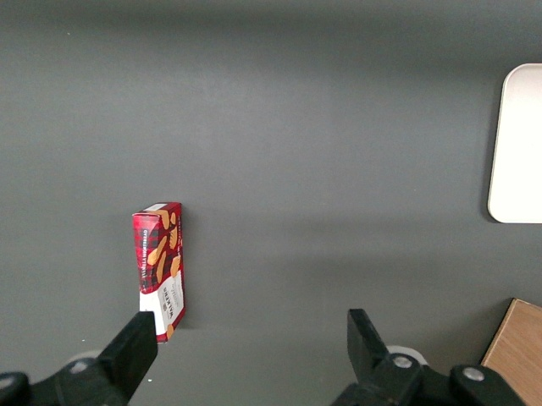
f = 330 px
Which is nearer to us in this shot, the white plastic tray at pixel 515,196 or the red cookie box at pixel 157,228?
That's the red cookie box.

